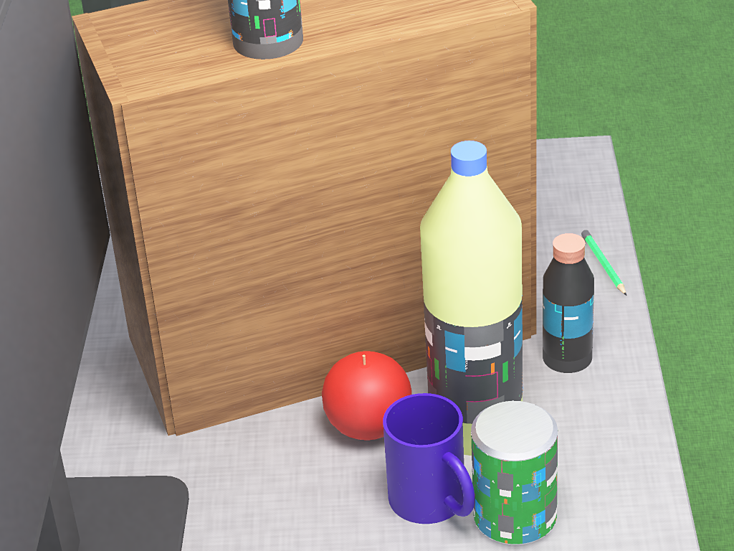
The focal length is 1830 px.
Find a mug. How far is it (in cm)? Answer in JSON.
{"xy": [426, 469], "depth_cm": 158.7}
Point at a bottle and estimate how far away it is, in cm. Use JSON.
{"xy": [472, 290], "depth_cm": 157.2}
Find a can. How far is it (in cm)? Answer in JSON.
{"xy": [515, 472], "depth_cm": 154.2}
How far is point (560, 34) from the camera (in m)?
3.70
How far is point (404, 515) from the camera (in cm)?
163.0
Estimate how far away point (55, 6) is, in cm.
153.7
